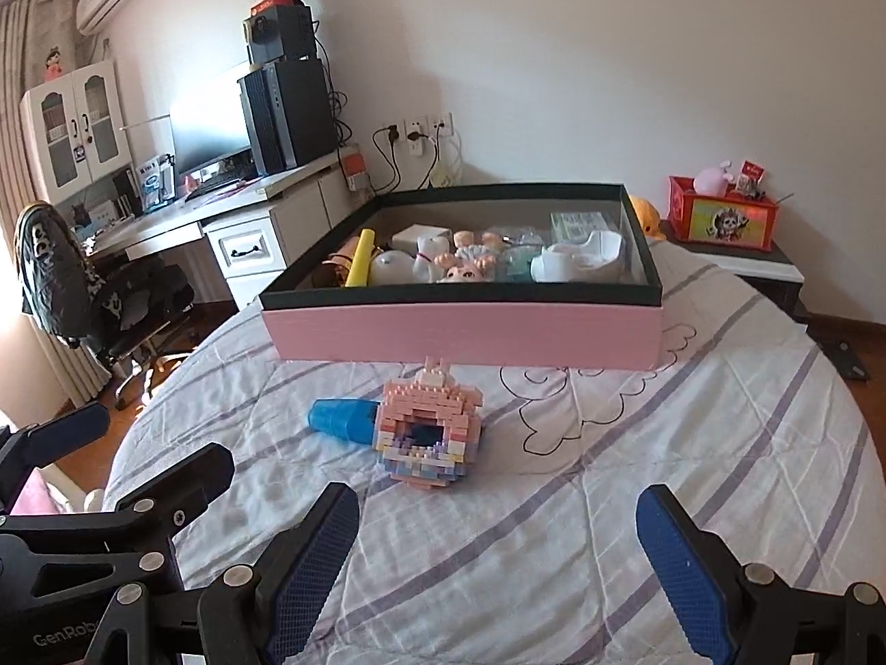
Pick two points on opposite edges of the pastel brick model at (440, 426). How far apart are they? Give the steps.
Real size ≈ 5.1 cm
Edge pixels: (377, 413), (479, 434)
Size in pixels = √((479 - 377)² + (434 - 413)²) = 104 px
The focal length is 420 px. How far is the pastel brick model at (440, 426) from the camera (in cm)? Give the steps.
Distance = focal length · real size / size in pixels = 420 · 5.1 / 104 = 20.6 cm
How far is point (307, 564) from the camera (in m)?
0.079
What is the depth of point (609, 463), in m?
0.204
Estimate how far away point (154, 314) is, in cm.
132.3
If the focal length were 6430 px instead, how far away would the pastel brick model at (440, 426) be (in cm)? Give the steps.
Distance = focal length · real size / size in pixels = 6430 · 5.1 / 104 = 315.3 cm
